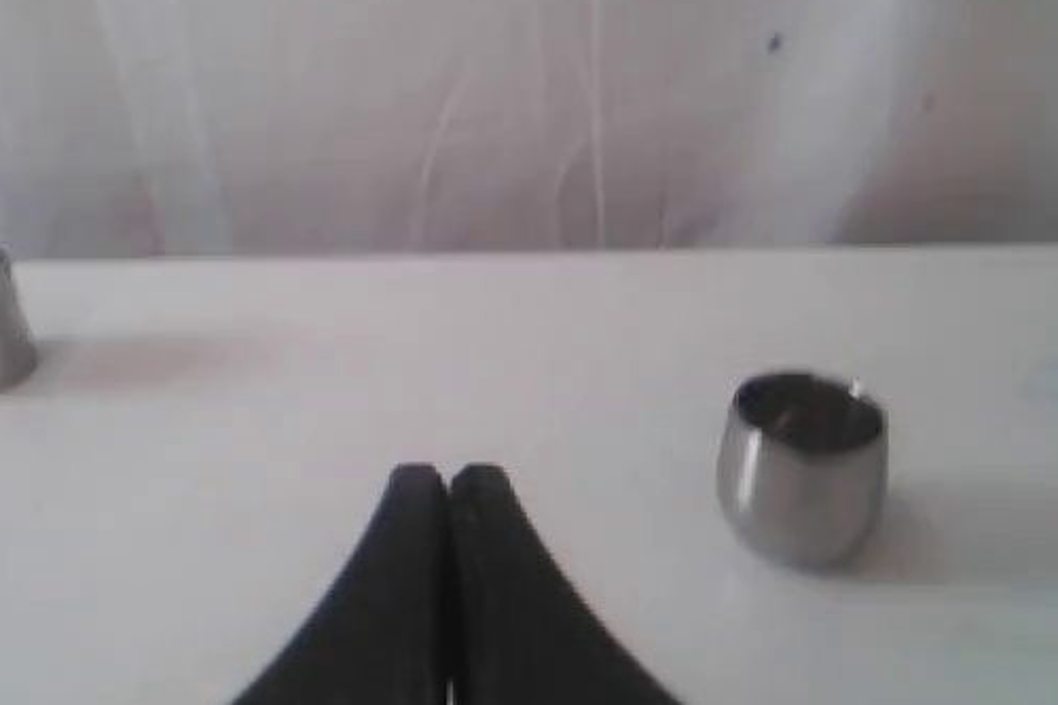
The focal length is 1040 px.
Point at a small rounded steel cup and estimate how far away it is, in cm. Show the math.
Location: (800, 466)
Edges: (781, 563), (824, 375)
Size in pixels = √((824 - 781)² + (563 - 375)²) = 193 px
True size ≈ 9.1 cm
Distance from the camera = focal length · true size / size in pixels = 1040 · 9.1 / 193 = 49.0 cm
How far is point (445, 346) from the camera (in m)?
0.704
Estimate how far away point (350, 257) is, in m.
0.856
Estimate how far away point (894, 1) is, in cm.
76.7
